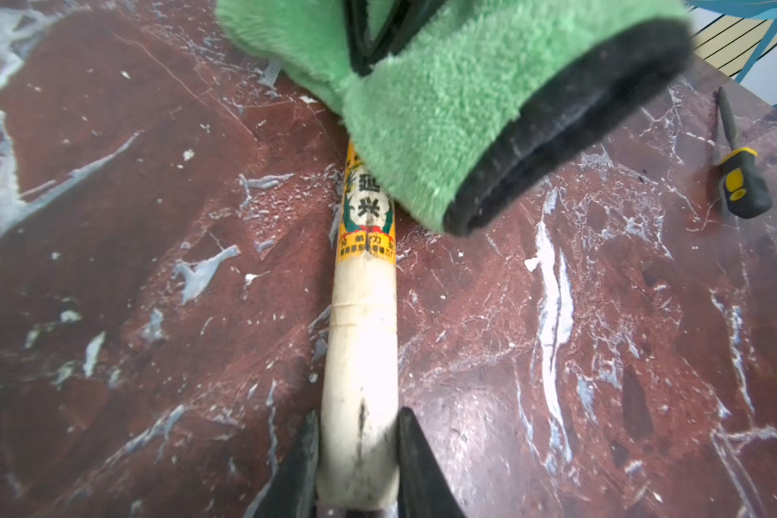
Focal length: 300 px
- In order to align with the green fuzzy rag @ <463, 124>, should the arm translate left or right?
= right
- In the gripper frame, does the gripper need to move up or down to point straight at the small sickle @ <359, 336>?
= up
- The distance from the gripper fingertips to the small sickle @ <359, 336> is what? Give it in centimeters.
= 2.6
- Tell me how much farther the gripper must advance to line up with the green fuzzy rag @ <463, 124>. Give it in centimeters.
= 2.9
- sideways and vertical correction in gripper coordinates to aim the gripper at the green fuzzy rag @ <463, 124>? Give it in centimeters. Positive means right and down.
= [3.0, -8.0]
